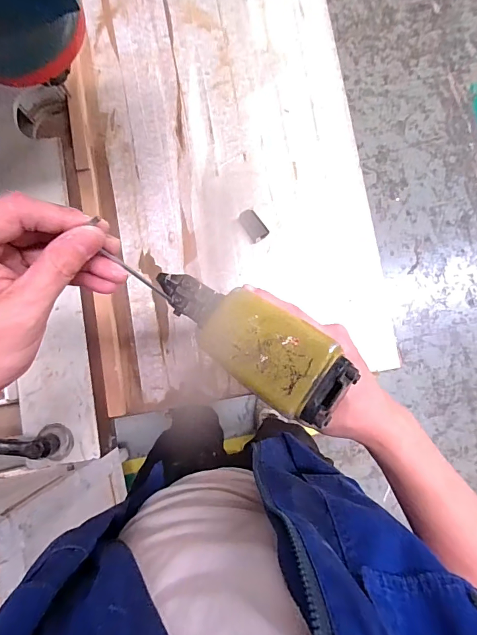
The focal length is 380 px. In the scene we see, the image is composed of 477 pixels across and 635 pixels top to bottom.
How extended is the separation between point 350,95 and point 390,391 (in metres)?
1.137

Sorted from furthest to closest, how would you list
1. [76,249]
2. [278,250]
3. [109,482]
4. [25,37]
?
[109,482] → [278,250] → [25,37] → [76,249]

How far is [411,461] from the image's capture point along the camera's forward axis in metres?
0.304

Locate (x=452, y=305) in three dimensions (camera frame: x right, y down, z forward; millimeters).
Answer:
(790, -45, 1398)

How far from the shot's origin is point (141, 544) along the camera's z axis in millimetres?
317

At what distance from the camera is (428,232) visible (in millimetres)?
1413

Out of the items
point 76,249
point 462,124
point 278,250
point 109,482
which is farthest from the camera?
point 462,124

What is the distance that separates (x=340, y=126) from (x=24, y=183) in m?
0.422

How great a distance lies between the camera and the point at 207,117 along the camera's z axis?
1.742 ft

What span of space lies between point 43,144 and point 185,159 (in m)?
0.177

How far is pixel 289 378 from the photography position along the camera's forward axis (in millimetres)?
235

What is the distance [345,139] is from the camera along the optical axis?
0.523 metres

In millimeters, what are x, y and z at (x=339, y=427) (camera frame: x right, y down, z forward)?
(80, 87, 299)

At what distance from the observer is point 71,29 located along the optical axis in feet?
1.048

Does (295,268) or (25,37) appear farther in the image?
(295,268)

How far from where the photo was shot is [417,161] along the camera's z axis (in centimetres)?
144.6

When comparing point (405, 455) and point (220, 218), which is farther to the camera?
point (220, 218)

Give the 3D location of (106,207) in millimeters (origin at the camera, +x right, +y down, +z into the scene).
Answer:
(-182, -151, 522)

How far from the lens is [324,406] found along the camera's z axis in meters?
0.233

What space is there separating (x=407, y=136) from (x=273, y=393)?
5.110 ft

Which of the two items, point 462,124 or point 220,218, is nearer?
point 220,218

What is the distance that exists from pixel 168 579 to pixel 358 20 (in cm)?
187.7

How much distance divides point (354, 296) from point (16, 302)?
40.3cm
